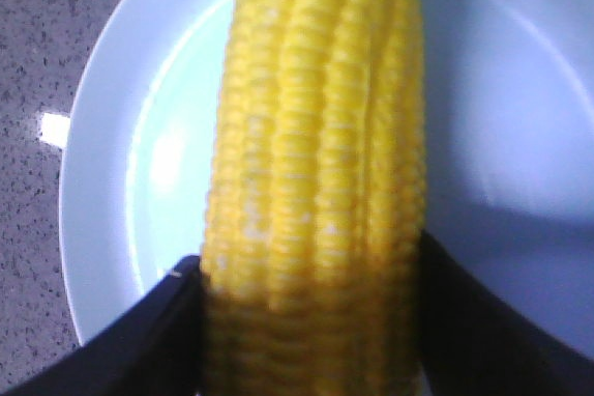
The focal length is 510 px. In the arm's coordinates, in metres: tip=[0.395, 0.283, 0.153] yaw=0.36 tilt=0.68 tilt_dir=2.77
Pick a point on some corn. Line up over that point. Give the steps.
Corn: pixel (317, 172)
Going straight down, the gripper lands at: (316, 289)
Gap right in the picture ≈ 0.014 m
Gap up in the picture ≈ 0.026 m
Picture right, in the arm's axes = (cos(yaw), sin(yaw)) = (cos(0.36), sin(0.36)) = (0.936, 0.352)
Picture up, in the arm's axes = (-sin(yaw), cos(yaw)) = (-0.352, 0.936)
Move = gap right · picture right + gap up · picture up = 0.014 · (0.936, 0.352) + 0.026 · (-0.352, 0.936) = (0.004, 0.029) m
Target = tip + move = (0.395, 0.283) + (0.004, 0.029) = (0.399, 0.312) m
Length of the move = √(0.004² + 0.029²) = 0.029 m
Lined up before moving (within 0.02 m)? 0.029 ≥ 0.02, so no
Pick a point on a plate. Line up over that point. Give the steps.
Plate: pixel (513, 78)
Going straight down, the gripper lands at: (316, 289)
Gap right in the picture ≈ 0.040 m
Gap up in the picture ≈ 0.048 m
Picture right, in the arm's axes = (cos(yaw), sin(yaw)) = (cos(0.36), sin(0.36)) = (0.936, 0.352)
Picture up, in the arm's axes = (-sin(yaw), cos(yaw)) = (-0.352, 0.936)
Move = gap right · picture right + gap up · picture up = 0.040 · (0.936, 0.352) + 0.048 · (-0.352, 0.936) = (0.021, 0.059) m
Target = tip + move = (0.395, 0.283) + (0.021, 0.059) = (0.416, 0.342) m
Length of the move = √(0.021² + 0.059²) = 0.063 m
Lined up before moving (within 0.02 m)? 0.063 ≥ 0.02, so no
